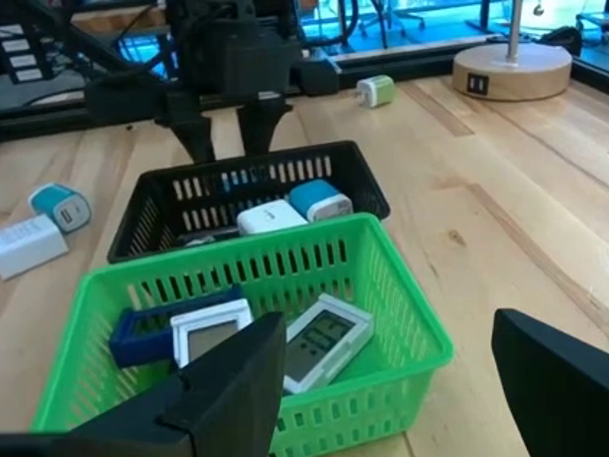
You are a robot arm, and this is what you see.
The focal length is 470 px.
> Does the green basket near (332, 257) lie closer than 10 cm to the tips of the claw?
no
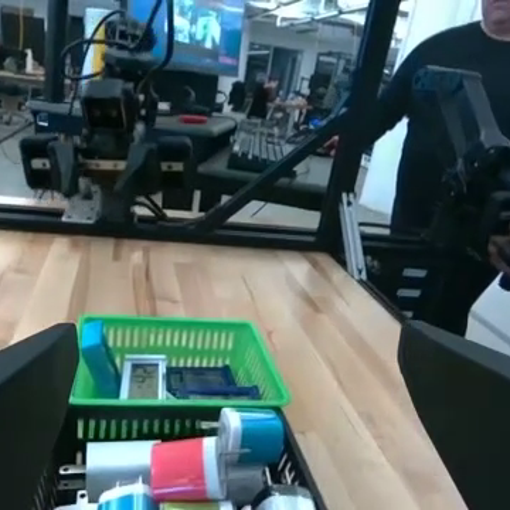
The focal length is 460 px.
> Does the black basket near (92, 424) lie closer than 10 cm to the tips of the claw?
no
